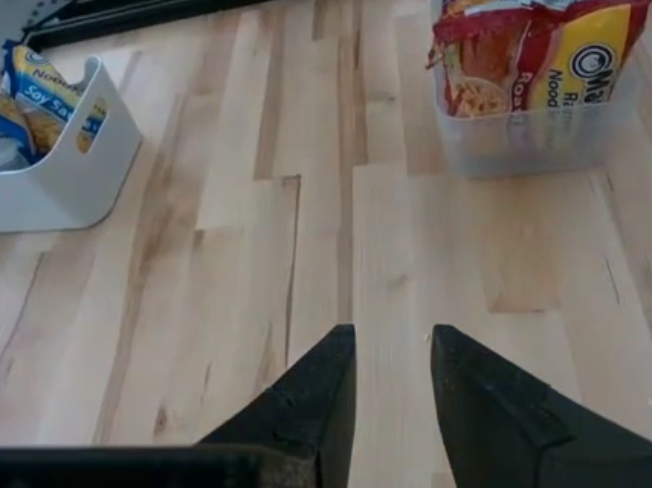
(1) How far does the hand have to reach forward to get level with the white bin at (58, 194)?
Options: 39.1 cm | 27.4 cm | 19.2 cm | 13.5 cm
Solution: 27.4 cm
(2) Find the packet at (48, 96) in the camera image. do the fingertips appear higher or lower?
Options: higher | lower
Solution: lower
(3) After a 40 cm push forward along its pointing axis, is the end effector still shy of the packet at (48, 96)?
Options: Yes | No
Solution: No
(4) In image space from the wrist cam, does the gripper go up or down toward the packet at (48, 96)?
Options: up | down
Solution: up
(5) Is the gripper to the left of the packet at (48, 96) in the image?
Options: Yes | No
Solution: No
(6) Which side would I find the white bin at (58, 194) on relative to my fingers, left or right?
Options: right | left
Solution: left
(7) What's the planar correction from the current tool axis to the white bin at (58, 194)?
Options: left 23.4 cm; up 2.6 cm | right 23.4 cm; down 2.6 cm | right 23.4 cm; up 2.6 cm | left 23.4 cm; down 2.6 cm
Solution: left 23.4 cm; down 2.6 cm
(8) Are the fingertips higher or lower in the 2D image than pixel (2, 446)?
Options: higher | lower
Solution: higher
